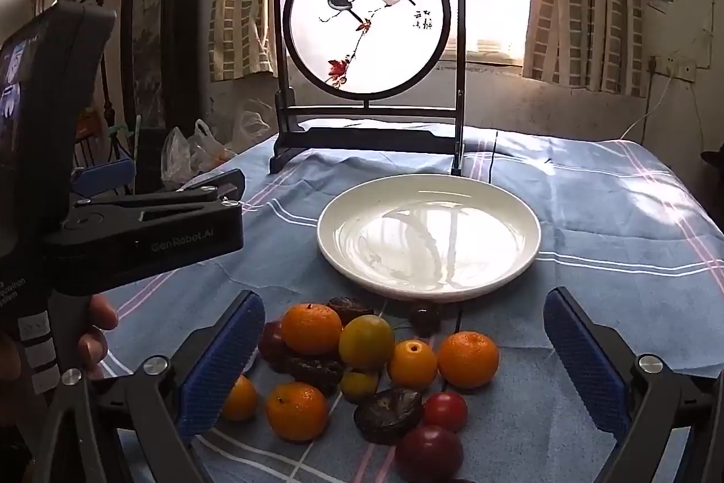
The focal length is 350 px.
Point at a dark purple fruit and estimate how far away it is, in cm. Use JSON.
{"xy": [424, 315], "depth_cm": 27.7}
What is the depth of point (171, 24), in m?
1.192
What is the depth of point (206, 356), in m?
0.073
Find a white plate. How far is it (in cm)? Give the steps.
Pixel: (439, 238)
Edges: (317, 230), (539, 245)
Size in the image = √((539 - 317)² + (245 - 230)²) = 223 px
Physical size ≈ 24.2 cm
Distance from the camera = focal length × physical size / size in the image = 350 × 24.2 / 223 = 38.0 cm
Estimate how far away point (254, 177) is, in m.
0.596
